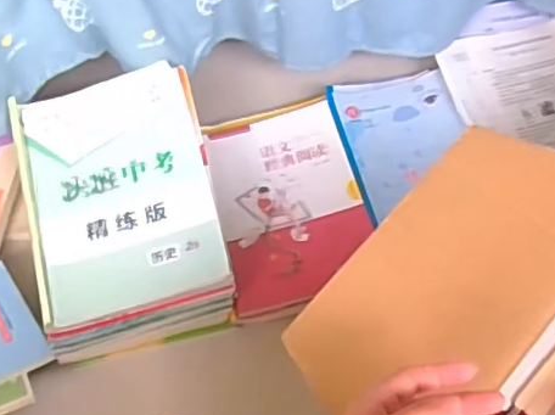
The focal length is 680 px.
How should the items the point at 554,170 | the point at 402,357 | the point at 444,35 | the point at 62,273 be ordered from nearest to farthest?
the point at 402,357 → the point at 554,170 → the point at 62,273 → the point at 444,35

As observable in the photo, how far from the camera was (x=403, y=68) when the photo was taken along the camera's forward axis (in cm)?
103.7

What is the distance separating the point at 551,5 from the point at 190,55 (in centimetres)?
48.8

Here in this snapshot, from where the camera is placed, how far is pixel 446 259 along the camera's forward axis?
51.6 centimetres

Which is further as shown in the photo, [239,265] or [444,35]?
[444,35]

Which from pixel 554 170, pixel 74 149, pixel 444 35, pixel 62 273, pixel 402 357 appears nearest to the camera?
pixel 402 357

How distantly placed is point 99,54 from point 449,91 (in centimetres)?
46.6

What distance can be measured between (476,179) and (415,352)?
0.149 metres

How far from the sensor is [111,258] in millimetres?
742

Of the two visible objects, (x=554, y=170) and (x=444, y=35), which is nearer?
(x=554, y=170)

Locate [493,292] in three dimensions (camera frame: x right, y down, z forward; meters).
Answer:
(0.160, 0.064, 0.500)

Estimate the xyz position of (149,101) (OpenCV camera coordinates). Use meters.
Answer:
(-0.155, -0.127, 0.836)

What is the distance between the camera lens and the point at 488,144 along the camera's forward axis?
0.551 meters

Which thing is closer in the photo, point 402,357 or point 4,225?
point 402,357

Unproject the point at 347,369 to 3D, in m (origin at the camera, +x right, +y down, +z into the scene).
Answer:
(0.050, 0.117, 0.482)

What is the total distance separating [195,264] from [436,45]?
459 mm

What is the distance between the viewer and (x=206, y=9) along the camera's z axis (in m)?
0.844

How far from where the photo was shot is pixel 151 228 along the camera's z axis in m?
0.761

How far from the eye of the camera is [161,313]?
0.749 metres

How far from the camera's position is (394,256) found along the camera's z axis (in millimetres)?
519

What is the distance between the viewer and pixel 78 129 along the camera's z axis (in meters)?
0.832

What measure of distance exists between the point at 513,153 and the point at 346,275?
0.170 m

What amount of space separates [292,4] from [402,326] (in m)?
0.493
